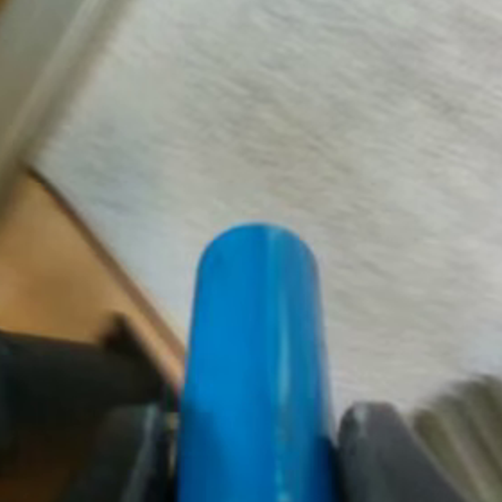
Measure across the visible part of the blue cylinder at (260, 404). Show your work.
True size ≈ 1.6 cm
Edge pixels: (181, 404), (328, 404)
Size in pixels = 328 - 181 = 147 px
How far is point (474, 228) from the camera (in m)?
0.421
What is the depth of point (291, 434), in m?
0.107
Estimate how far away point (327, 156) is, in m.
0.480
